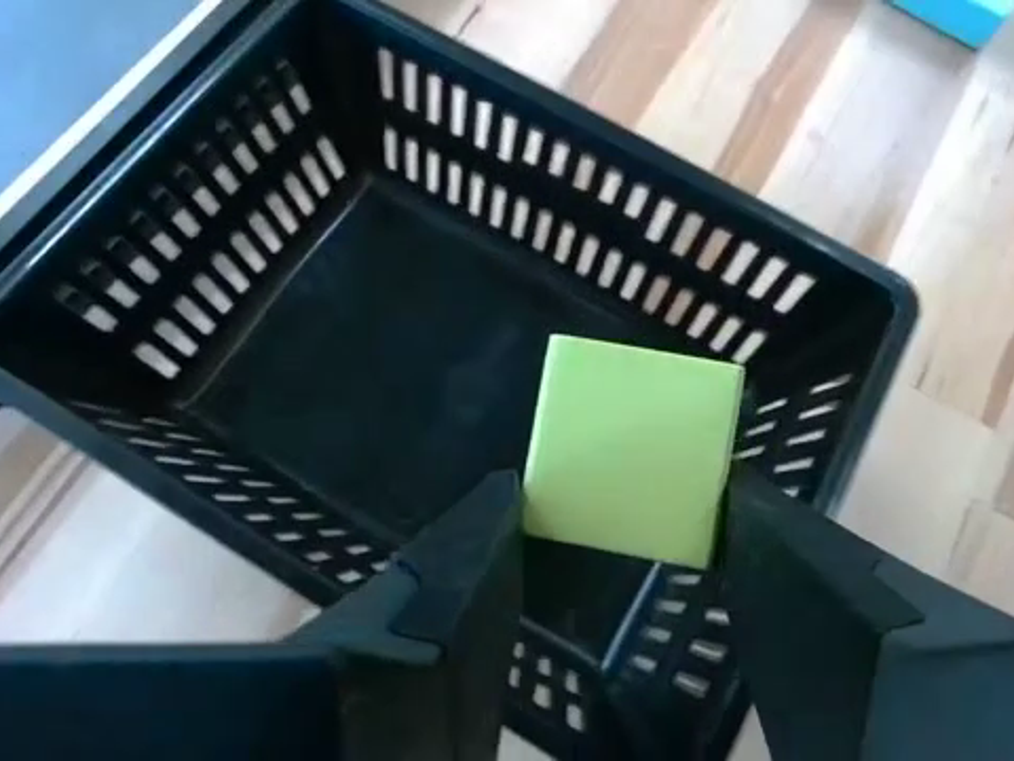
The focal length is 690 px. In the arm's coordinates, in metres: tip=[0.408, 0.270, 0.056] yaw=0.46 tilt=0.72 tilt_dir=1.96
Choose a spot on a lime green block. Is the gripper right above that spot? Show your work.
Lime green block: pixel (632, 440)
Going straight down, the gripper lands at: (622, 506)
Gap right in the image ≈ 0.000 m
Gap up in the image ≈ 0.006 m
Image right, in the arm's axes = (cos(yaw), sin(yaw)) = (cos(0.46), sin(0.46)) = (0.896, 0.444)
Image up, in the arm's axes = (-sin(yaw), cos(yaw)) = (-0.444, 0.896)
Move = gap right * image right + gap up * image up = 0.000 * (0.896, 0.444) + 0.006 * (-0.444, 0.896) = (-0.003, 0.005) m
Goal = tip + move = (0.408, 0.270) + (-0.003, 0.005) = (0.405, 0.275) m
Length of the move = sqrt((-0.003)^2 + 0.005^2) = 0.006 m
Lined up (within 0.02 m)? 0.006 < 0.02, so yes
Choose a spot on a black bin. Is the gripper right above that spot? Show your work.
Black bin: pixel (575, 201)
Going straight down, the gripper lands at: (622, 506)
Gap right in the image ≈ -0.004 m
Gap up in the image ≈ 0.078 m
Image right, in the arm's axes = (cos(yaw), sin(yaw)) = (cos(0.46), sin(0.46)) = (0.896, 0.444)
Image up, in the arm's axes = (-sin(yaw), cos(yaw)) = (-0.444, 0.896)
Move = gap right * image right + gap up * image up = -0.004 * (0.896, 0.444) + 0.078 * (-0.444, 0.896) = (-0.038, 0.068) m
Goal = tip + move = (0.408, 0.270) + (-0.038, 0.068) = (0.370, 0.338) m
Length of the move = sqrt((-0.038)^2 + 0.068^2) = 0.078 m
Lined up (within 0.02 m)? 0.078 >= 0.02, so no
